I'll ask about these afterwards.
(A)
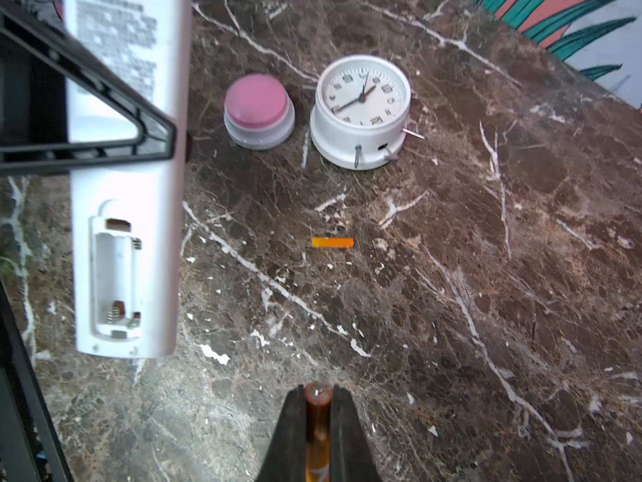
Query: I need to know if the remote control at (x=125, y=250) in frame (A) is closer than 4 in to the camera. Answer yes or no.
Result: no
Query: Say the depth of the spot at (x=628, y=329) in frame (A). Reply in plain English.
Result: Relative to the camera, the spot at (x=628, y=329) in frame (A) sits at a depth of 10.3 in.
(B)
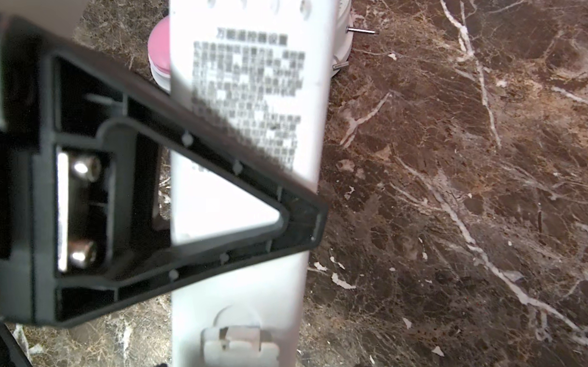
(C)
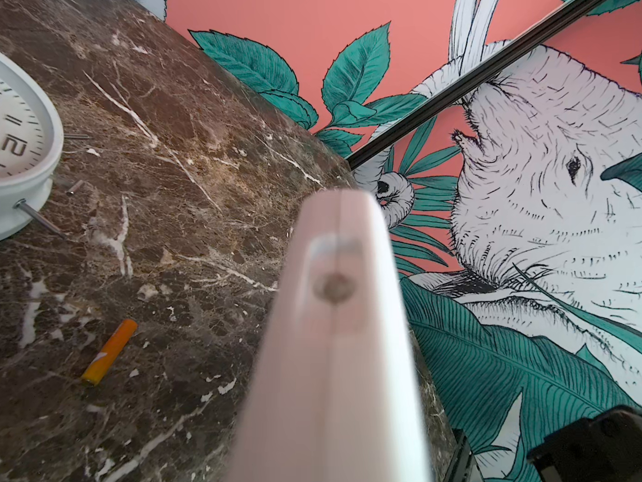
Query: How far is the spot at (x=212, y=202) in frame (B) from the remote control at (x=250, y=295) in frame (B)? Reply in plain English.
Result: Measured point to point, the spot at (x=212, y=202) in frame (B) and the remote control at (x=250, y=295) in frame (B) are 1.3 in apart.
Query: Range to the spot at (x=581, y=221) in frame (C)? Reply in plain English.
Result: From the lens, the spot at (x=581, y=221) in frame (C) is about 24.8 in away.
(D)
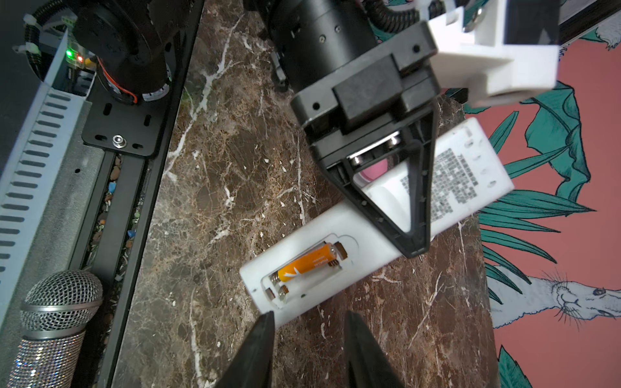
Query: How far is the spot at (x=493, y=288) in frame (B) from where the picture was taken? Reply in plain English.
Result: The image puts the spot at (x=493, y=288) in frame (B) at a depth of 9.7 in.
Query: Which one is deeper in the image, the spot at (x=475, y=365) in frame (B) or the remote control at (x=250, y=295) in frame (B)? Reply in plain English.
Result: Between the remote control at (x=250, y=295) in frame (B) and the spot at (x=475, y=365) in frame (B), the object deeper in the scene is the spot at (x=475, y=365) in frame (B).
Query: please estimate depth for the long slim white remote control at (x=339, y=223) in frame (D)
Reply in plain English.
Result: The scene depth at the long slim white remote control at (x=339, y=223) in frame (D) is 5.6 in.
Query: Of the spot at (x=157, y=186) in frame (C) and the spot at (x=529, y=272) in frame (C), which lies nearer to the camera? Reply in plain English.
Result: Comparing the spot at (x=157, y=186) in frame (C) with the spot at (x=529, y=272) in frame (C), the nearer to the camera is the spot at (x=157, y=186) in frame (C).
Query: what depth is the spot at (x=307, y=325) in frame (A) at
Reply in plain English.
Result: The image puts the spot at (x=307, y=325) in frame (A) at a depth of 10.1 in.
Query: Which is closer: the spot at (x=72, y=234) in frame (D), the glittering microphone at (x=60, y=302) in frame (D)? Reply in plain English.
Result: Between the spot at (x=72, y=234) in frame (D) and the glittering microphone at (x=60, y=302) in frame (D), the one that comes first in depth is the glittering microphone at (x=60, y=302) in frame (D).
